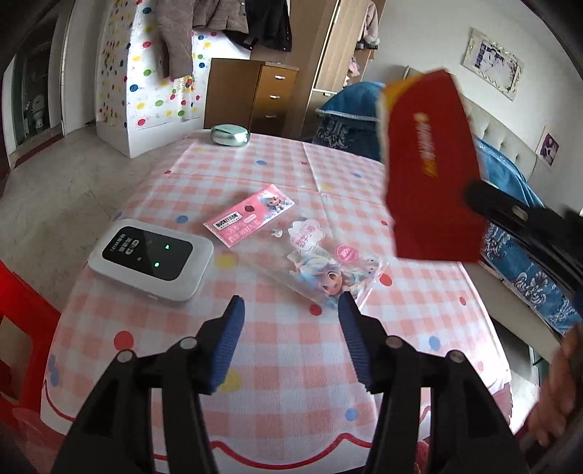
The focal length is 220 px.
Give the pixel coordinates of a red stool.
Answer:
(22, 303)

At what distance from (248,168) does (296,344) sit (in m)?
0.23

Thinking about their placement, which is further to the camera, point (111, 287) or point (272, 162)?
point (272, 162)

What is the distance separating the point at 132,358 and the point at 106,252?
0.11 m

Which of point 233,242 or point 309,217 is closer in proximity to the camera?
point 233,242

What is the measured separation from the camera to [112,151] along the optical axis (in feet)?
3.51

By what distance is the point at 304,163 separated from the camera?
33.6 centimetres

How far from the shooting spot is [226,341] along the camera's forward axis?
0.283 feet

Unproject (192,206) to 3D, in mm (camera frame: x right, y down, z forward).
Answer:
(-97, -39, 205)

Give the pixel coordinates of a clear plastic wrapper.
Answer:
(317, 263)

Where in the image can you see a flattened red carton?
(429, 171)

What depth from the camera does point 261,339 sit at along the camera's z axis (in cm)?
13.1

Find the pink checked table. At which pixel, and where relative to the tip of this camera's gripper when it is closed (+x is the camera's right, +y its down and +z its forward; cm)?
[284, 364], offset (-0.4, 3.7, -0.8)

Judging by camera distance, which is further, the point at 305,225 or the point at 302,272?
the point at 305,225

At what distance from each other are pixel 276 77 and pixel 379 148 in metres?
1.01

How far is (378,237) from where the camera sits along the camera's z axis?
0.785 feet

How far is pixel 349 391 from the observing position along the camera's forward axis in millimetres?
116

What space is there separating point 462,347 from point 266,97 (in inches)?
58.11

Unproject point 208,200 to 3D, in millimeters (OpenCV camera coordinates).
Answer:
(-85, -47, 217)

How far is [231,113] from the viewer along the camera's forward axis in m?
1.24

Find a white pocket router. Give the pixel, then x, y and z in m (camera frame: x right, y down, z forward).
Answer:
[149, 259], at (-0.097, 0.009, 0.131)

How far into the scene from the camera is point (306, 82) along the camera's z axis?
124.3cm

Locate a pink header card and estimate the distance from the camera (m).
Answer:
(251,214), 0.214 m
